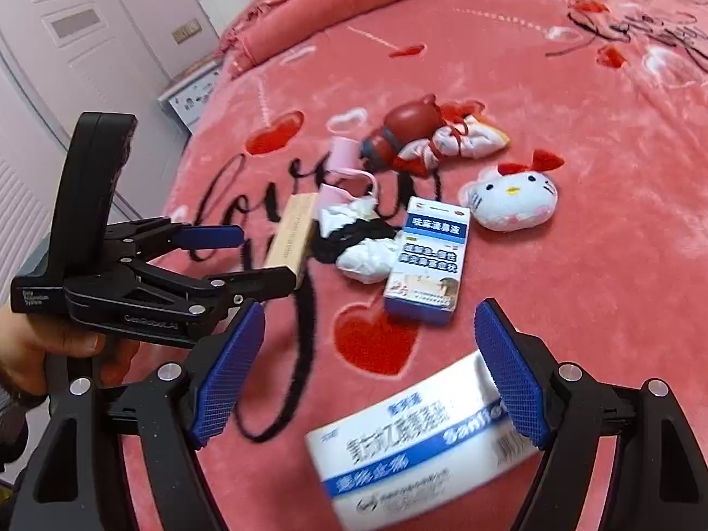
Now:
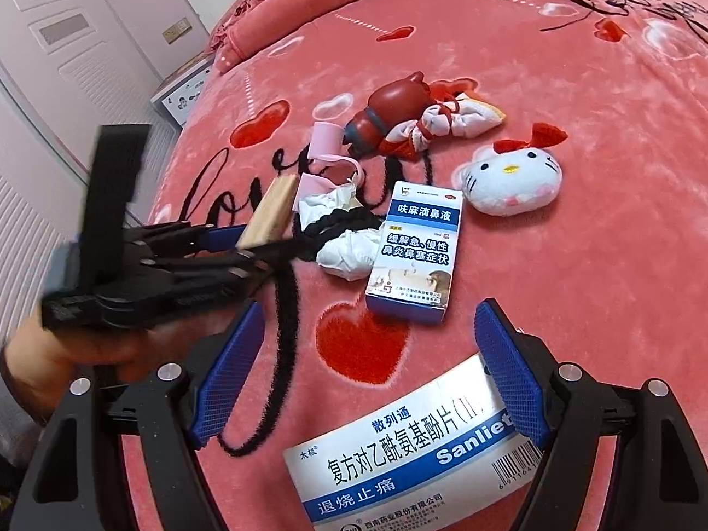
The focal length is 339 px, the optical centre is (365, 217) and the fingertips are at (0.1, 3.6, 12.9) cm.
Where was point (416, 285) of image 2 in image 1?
[428, 289]
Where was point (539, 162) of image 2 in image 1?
[538, 185]
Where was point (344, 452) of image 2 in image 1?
[362, 434]
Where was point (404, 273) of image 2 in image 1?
[418, 279]
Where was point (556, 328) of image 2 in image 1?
[547, 328]
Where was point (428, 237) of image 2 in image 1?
[439, 248]
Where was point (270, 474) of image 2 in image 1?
[289, 457]
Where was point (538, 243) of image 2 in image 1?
[533, 256]
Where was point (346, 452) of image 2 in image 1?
[363, 434]
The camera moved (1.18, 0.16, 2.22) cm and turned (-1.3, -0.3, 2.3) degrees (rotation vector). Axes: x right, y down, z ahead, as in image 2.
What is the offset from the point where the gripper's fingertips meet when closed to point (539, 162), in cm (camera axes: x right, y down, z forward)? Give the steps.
Same point in image 1: (538, 185)
Lens distortion: too large to triangulate
Estimated depth: about 15.8 cm
Right of the camera: about 9.1 cm
Down from the camera: about -2.8 cm
Offset = (right, down, depth) - fingertips = (9.1, -2.8, 15.8) - (0.1, 3.6, 12.9) = (9.0, -6.4, 2.9) cm
Would the fingertips close on that exact spot? no
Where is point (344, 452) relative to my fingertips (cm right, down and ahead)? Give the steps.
Same point in image 1: (362, 434)
Lens distortion: too large to triangulate
Estimated depth: about 11.0 cm
Right of the camera: about -0.8 cm
Down from the camera: about 9.3 cm
Offset = (right, down, depth) - fingertips = (-0.8, 9.3, 11.0) - (0.1, 3.6, 12.9) = (-0.9, 5.7, -1.9) cm
Would the fingertips close on that exact spot? no
